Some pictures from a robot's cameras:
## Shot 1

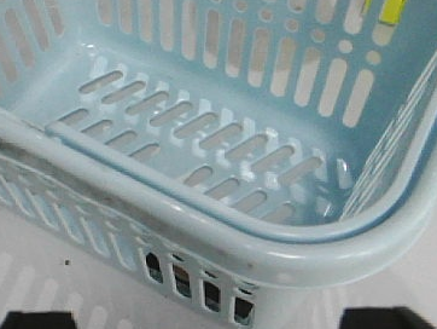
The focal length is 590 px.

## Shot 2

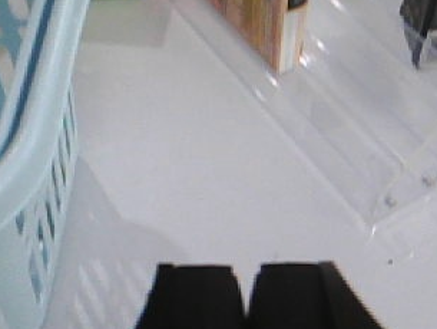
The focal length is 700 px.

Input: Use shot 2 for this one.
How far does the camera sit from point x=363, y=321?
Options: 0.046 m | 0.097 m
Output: 0.097 m
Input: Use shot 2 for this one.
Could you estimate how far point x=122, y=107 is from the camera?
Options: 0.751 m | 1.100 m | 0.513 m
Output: 0.513 m
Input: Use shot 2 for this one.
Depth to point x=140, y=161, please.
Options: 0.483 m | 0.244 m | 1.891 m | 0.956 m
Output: 0.483 m
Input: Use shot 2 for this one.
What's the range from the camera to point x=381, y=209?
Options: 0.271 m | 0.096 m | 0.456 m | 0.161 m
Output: 0.456 m
